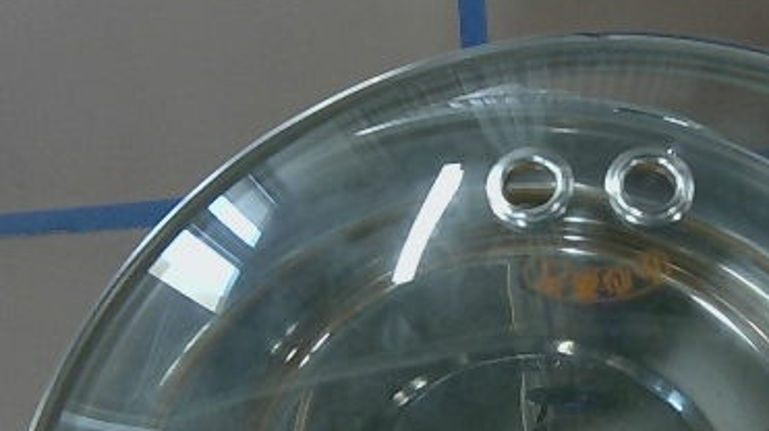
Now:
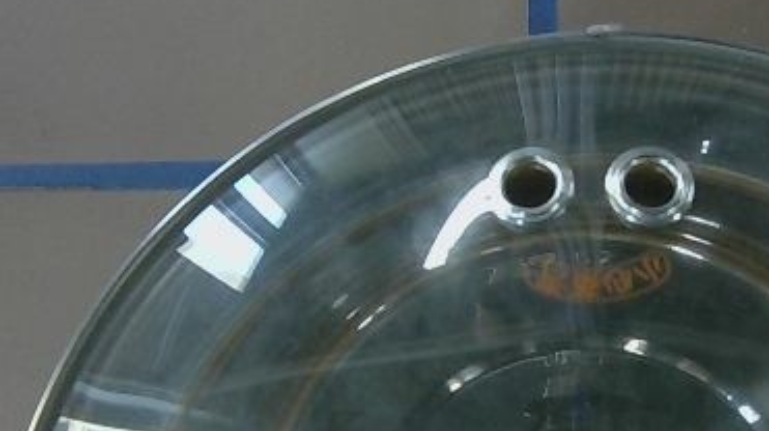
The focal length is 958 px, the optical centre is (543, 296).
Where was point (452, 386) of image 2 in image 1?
[402, 398]
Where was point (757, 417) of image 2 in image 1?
[685, 405]
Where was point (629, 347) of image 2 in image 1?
[561, 348]
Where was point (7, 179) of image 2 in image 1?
out of view
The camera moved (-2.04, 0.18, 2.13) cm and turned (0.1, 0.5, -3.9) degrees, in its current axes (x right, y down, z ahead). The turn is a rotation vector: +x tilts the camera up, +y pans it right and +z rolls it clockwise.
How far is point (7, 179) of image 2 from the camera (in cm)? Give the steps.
In image 1: out of view, so can't triangulate
Depth by eye ≈ 33.2 cm
